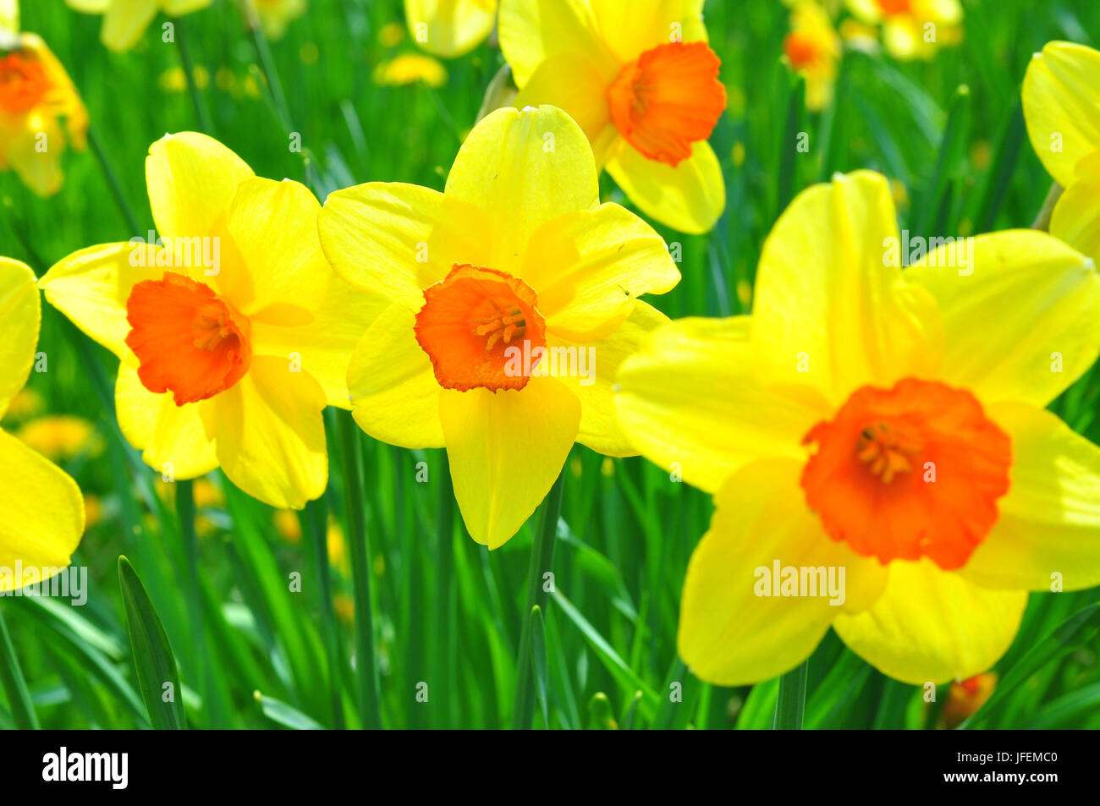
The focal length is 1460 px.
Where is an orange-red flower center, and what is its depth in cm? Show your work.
Position in the image: (908, 473)
Opposite edges: (802, 473), (1007, 473)
Size in pixels = 1007 - 802 = 205 px
True size ≈ 3.6 cm
Distance = focal length * true size / size in pixels = 1460 * 3.6 / 205 = 25.6 cm
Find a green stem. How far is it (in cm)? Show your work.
Position in the image: (359, 572)
Opposite edges: (345, 411), (372, 728)
Size in pixels = sqrt((372 - 345)^2 + (728 - 411)^2) = 318 px
True size ≈ 7.4 cm
Distance = focal length * true size / size in pixels = 1460 * 7.4 / 318 = 34.0 cm
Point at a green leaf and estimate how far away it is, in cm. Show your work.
Position in the image: (152, 653)
Opposite edges: (123, 556), (172, 728)
Size in pixels = sqrt((172 - 123)^2 + (728 - 556)^2) = 179 px
True size ≈ 3.7 cm
Distance = focal length * true size / size in pixels = 1460 * 3.7 / 179 = 30.2 cm
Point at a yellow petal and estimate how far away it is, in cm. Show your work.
Position in the image: (838, 293)
Opposite edges: (834, 177), (843, 399)
Size in pixels = sqrt((843 - 834)^2 + (399 - 177)^2) = 222 px
True size ≈ 3.9 cm
Distance = focal length * true size / size in pixels = 1460 * 3.9 / 222 = 25.6 cm
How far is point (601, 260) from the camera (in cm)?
27.9
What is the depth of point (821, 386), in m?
0.259
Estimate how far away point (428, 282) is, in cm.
28.7
